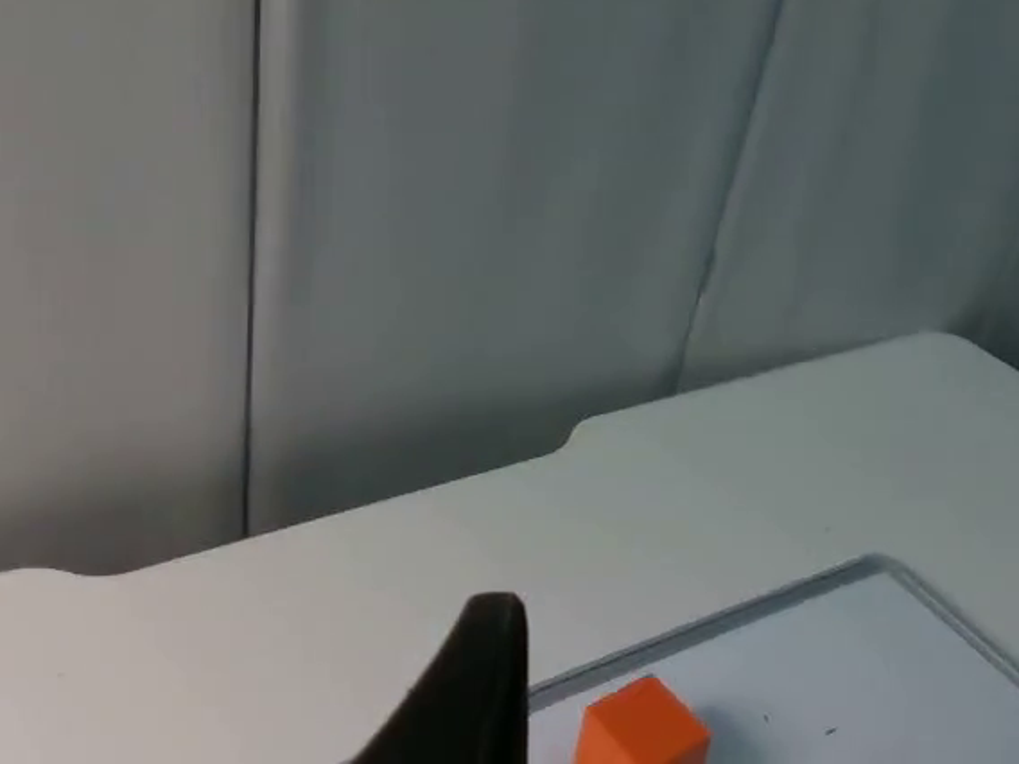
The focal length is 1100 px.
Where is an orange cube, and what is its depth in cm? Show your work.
Location: (635, 727)
Opposite edges: (583, 720), (698, 720)
Apparent size = 698 - 583 = 115 px
Physical size ≈ 6.1 cm
Distance = focal length * physical size / apparent size = 1100 * 6.1 / 115 = 58.3 cm
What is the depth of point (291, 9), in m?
0.63
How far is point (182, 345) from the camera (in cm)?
70.3
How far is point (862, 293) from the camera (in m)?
1.06
